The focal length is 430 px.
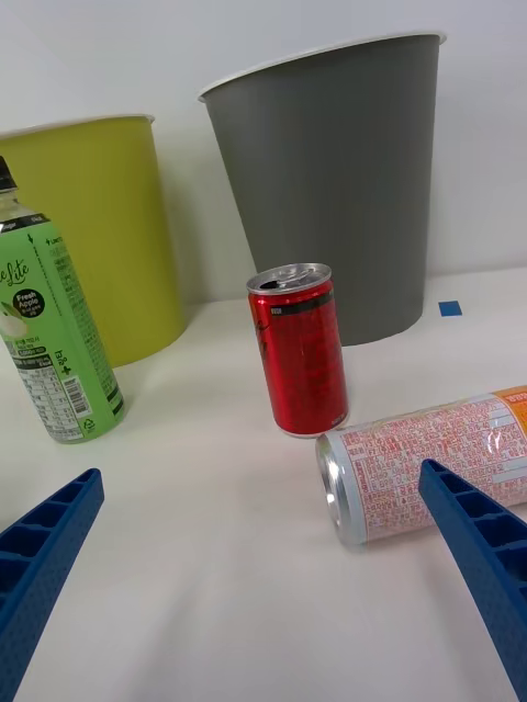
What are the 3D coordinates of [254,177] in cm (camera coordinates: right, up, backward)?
(-0.6, 14.3, -35.2)

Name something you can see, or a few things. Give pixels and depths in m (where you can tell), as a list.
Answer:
- light green bin (104, 230): 0.394 m
- green bottle (49, 329): 0.291 m
- pale band (349, 487)
- gray bin (329, 182): 0.332 m
- red can (300, 350): 0.257 m

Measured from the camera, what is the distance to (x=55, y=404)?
0.31 meters

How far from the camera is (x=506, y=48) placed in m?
0.41

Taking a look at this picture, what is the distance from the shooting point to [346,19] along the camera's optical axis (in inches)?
16.53

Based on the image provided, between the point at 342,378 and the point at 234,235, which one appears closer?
the point at 342,378

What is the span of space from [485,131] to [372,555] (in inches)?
17.58

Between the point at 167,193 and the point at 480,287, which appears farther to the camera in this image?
the point at 167,193

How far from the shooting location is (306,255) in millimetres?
366

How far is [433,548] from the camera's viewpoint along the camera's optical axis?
7.71 inches

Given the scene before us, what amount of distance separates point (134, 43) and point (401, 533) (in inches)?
20.91

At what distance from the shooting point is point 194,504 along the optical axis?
25.1cm

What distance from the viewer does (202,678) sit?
6.50 inches

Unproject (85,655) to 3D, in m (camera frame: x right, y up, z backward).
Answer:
(-0.076, -0.130, -0.182)

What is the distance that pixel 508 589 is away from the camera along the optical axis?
0.09 metres

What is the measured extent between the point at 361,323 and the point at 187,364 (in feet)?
0.56

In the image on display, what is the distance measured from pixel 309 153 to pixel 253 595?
292 mm

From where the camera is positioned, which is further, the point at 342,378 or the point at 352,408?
the point at 352,408
